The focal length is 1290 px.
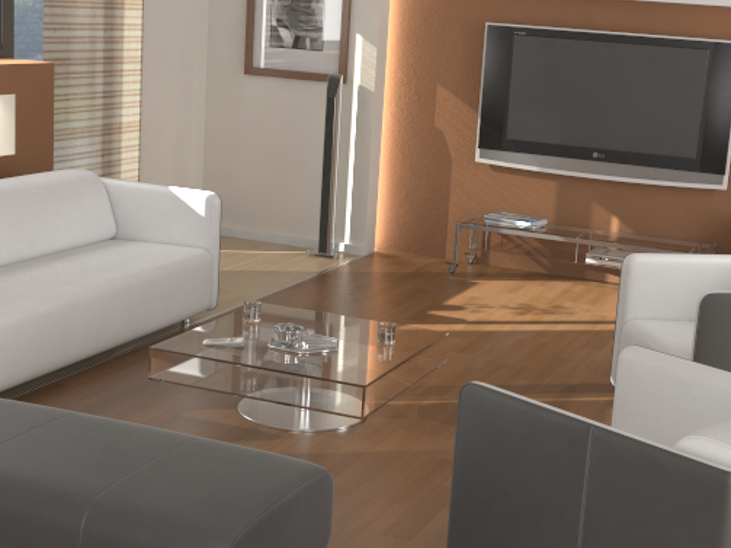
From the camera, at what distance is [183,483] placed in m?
3.50

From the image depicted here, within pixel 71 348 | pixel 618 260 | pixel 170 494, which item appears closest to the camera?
pixel 170 494

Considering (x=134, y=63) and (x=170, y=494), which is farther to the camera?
(x=134, y=63)

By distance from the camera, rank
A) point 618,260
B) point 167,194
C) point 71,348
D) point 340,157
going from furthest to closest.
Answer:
point 340,157 → point 618,260 → point 167,194 → point 71,348

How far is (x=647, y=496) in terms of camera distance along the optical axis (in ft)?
10.1

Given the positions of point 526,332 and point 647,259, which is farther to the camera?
point 526,332

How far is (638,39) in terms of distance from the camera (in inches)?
303

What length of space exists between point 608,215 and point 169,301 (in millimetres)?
3161

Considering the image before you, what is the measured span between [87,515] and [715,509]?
5.21 ft

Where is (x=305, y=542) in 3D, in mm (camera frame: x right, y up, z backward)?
(-167, -759, -3647)

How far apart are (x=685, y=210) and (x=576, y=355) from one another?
6.40 feet

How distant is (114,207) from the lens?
6662 mm

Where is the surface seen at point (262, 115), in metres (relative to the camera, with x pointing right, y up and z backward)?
(-0.68, 1.05, -8.61)

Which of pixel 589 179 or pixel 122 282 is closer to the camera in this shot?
pixel 122 282

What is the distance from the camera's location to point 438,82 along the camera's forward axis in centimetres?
835

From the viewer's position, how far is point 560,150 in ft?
26.3

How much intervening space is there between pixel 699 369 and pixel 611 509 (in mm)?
780

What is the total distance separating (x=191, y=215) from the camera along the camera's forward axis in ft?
21.3

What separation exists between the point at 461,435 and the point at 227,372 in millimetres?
1756

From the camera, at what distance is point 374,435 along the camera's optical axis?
502 centimetres

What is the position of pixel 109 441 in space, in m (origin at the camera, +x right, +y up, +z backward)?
(-0.74, -0.49, -3.78)

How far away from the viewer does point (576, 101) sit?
26.0 ft

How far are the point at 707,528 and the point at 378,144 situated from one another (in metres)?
5.72
